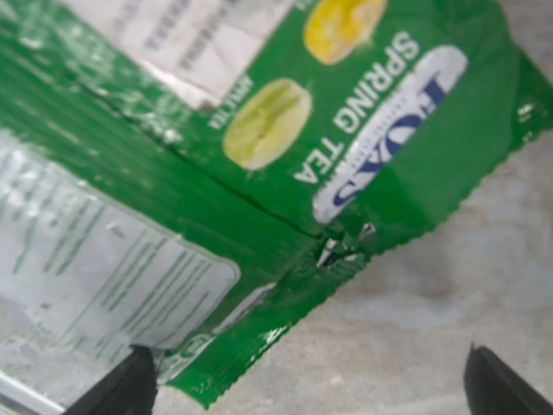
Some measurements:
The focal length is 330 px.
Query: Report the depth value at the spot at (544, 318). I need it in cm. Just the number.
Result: 9.8
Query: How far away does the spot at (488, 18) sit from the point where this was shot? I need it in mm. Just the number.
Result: 64
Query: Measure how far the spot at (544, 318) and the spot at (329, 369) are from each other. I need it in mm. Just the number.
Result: 72
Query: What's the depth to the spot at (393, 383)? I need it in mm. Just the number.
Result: 118
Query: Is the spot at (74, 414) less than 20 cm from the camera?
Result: yes
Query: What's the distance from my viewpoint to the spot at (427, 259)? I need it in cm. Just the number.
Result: 9.5
